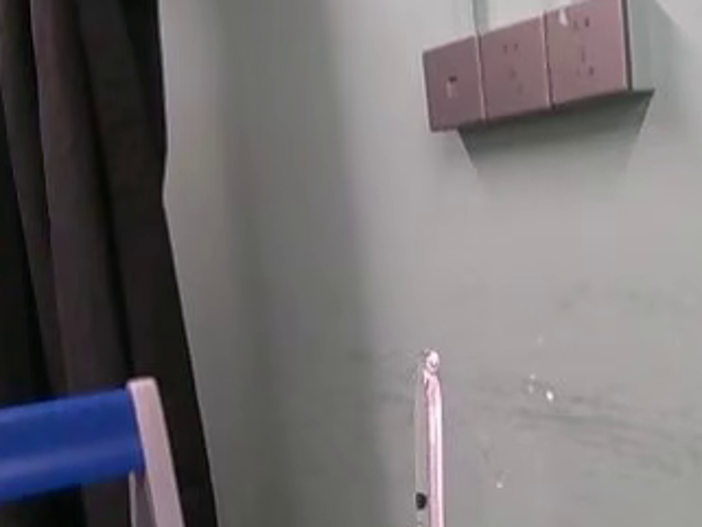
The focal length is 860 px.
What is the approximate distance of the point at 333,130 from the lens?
46.05 inches

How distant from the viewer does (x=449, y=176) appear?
0.99 meters

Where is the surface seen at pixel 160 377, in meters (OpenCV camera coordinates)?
(-0.236, 0.142, 1.070)

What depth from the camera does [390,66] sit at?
1059 mm

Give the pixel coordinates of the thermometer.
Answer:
(427, 510)

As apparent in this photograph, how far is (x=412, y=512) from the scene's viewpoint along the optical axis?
1117mm

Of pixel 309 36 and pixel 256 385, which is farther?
pixel 256 385

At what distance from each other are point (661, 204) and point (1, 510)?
2.996 feet

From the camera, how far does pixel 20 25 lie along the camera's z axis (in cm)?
108.7

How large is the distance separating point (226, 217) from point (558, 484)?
2.507 feet

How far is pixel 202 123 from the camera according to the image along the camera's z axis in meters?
1.48

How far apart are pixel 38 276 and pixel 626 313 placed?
742 mm

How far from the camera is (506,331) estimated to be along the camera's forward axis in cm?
93.8

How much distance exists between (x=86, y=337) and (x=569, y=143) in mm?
603

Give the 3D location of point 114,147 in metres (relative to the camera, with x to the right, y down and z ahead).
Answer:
(-0.284, -0.138, 1.061)

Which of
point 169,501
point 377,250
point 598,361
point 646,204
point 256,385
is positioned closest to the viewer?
point 169,501

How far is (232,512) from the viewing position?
1.56 m

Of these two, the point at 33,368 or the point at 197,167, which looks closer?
the point at 33,368
